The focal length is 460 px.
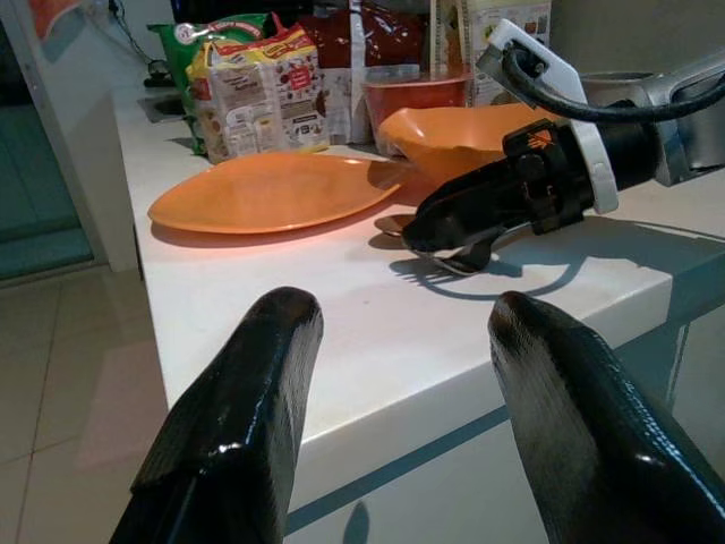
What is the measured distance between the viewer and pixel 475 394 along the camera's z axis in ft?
0.76

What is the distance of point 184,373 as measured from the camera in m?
0.23

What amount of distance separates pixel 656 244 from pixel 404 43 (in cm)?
42.5

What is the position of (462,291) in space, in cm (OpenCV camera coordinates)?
(5.7, 1.2, 27.6)

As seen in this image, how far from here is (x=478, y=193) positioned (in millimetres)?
262

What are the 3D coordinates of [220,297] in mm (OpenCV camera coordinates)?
(-93, 16, 288)

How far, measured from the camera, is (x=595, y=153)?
23.6 cm

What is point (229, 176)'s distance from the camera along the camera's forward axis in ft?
1.64

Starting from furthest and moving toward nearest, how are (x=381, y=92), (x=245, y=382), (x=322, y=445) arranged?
(x=381, y=92)
(x=322, y=445)
(x=245, y=382)

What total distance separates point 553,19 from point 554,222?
505mm

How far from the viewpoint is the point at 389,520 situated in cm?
26.5

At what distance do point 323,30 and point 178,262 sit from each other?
40.2 centimetres

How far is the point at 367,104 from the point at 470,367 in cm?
42.9

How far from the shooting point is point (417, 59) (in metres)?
0.61

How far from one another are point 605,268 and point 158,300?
28.4 cm

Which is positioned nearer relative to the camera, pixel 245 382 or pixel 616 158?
pixel 245 382

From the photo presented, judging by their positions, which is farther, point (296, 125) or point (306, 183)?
point (296, 125)

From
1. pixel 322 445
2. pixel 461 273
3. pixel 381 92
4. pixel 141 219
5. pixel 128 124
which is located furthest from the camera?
pixel 128 124

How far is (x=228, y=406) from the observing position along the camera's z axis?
63mm

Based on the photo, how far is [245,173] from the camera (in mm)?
507

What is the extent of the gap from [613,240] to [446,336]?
0.542 feet

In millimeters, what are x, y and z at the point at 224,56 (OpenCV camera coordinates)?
(-168, -253, 538)

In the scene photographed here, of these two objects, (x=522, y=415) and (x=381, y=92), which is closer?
(x=522, y=415)
